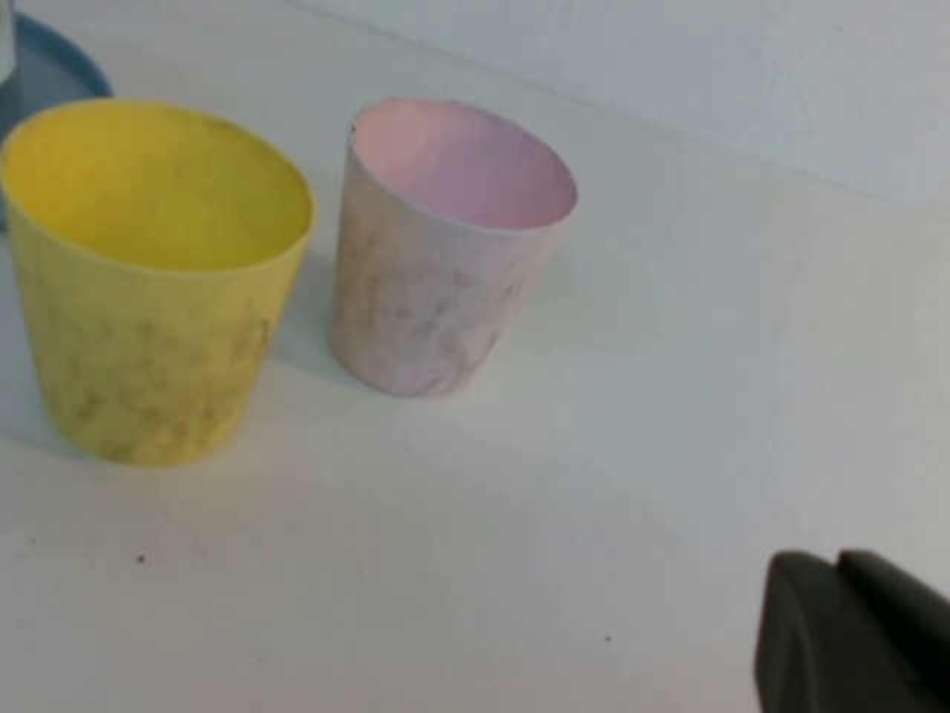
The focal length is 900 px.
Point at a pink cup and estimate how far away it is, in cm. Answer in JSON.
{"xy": [446, 245], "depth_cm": 31.1}
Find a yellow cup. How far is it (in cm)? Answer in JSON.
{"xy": [149, 281], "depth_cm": 24.2}
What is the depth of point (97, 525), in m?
0.299
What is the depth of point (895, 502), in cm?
43.6
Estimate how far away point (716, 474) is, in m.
0.412
